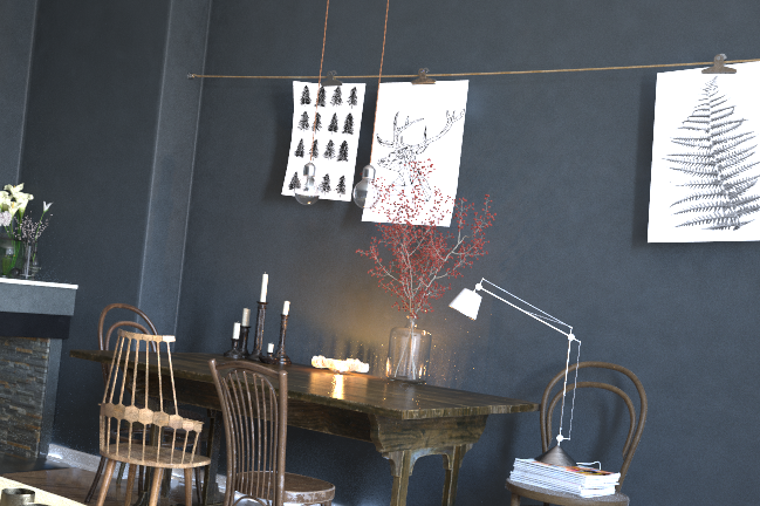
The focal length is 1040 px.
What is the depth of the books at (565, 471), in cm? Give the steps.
Endpoints: (512, 466), (620, 475)
Actual size ~ 40.0 cm
Size in pixels = sqrt((620 - 512)**2 + (475 - 466)**2) = 108 px
Distance from the camera = focal length * actual size / size in pixels = 1040 * 40.0 / 108 = 385.2 cm
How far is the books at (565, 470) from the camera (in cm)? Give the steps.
Endpoints: (513, 463), (618, 478)
Actual size ~ 39.3 cm
Size in pixels = sqrt((618 - 513)**2 + (478 - 463)**2) = 106 px
Distance from the camera = focal length * actual size / size in pixels = 1040 * 39.3 / 106 = 385.6 cm
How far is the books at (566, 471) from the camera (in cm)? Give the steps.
Endpoints: (513, 466), (620, 474)
Actual size ~ 39.9 cm
Size in pixels = sqrt((620 - 513)**2 + (474 - 466)**2) = 107 px
Distance from the camera = focal length * actual size / size in pixels = 1040 * 39.9 / 107 = 387.8 cm
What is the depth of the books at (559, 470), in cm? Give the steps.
Endpoints: (513, 464), (619, 474)
Actual size ~ 39.6 cm
Size in pixels = sqrt((619 - 513)**2 + (474 - 464)**2) = 106 px
Distance from the camera = focal length * actual size / size in pixels = 1040 * 39.6 / 106 = 388.5 cm
